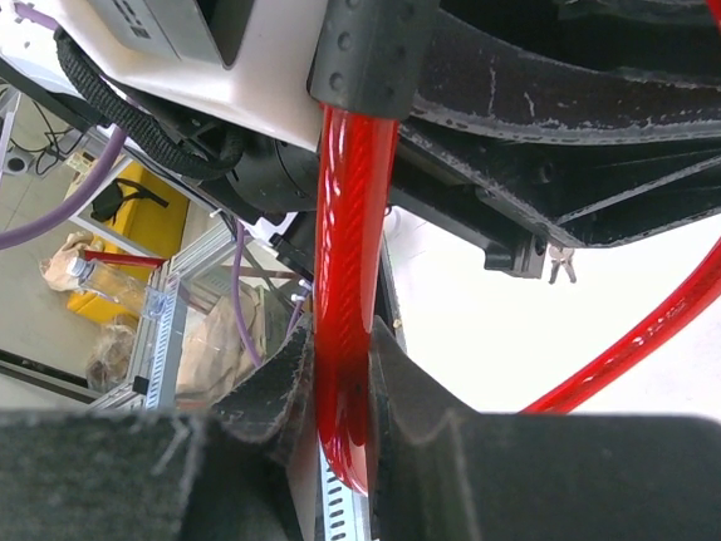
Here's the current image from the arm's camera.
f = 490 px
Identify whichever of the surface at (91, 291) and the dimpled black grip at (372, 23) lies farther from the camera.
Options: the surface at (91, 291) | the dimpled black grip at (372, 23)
the surface at (91, 291)
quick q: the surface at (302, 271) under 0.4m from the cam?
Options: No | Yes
No
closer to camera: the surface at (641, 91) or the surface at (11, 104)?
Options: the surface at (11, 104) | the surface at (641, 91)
the surface at (641, 91)
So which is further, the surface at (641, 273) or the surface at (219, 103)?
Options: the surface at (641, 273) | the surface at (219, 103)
the surface at (641, 273)
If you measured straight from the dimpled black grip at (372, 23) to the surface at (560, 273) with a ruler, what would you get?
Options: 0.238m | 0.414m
0.414m
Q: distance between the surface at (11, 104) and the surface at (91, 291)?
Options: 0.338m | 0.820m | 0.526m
0.338m
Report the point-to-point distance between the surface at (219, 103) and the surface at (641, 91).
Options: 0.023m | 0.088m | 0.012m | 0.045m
0.088m
